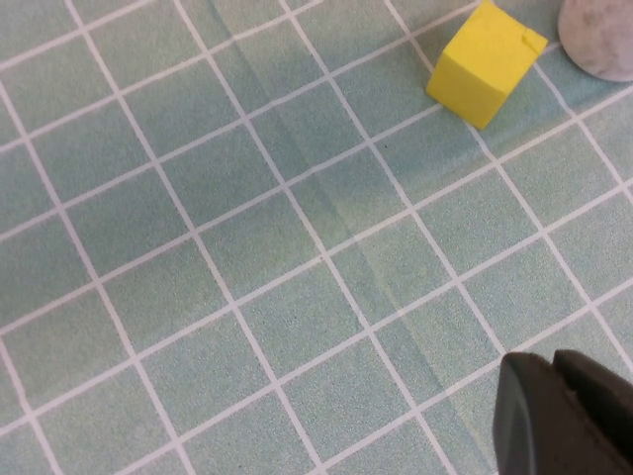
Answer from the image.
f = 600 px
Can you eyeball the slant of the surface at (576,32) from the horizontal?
85 deg.
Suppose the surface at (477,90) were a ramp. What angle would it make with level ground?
89 deg.
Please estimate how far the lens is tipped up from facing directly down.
15 deg.
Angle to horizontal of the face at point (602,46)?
84 deg.
